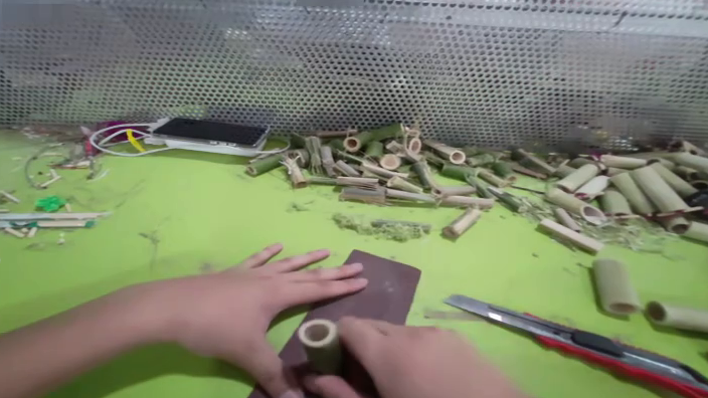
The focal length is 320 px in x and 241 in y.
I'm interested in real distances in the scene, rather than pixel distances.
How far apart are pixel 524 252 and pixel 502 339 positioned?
139 millimetres

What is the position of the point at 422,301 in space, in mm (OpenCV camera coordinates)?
(60, 124, 305)

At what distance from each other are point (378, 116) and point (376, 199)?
23.8cm

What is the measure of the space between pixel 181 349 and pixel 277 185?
0.28 m

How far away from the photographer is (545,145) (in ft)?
2.16

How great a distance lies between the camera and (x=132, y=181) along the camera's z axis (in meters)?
0.41

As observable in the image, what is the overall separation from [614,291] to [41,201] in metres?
0.62

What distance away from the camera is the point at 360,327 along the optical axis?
8.54 inches

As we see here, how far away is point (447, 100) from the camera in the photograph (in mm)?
587

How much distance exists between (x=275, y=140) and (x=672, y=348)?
56.6 cm

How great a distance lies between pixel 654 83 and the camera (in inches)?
22.87

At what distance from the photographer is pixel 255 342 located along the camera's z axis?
222mm

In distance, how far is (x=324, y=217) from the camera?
39.1cm

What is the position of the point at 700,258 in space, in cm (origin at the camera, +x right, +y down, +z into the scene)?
(38.7, 8.8, 39.8)

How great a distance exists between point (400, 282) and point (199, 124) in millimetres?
606

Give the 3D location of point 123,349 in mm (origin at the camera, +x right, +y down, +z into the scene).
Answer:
(-135, 116, 183)

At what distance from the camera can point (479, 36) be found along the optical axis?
0.56m

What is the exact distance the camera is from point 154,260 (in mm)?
307
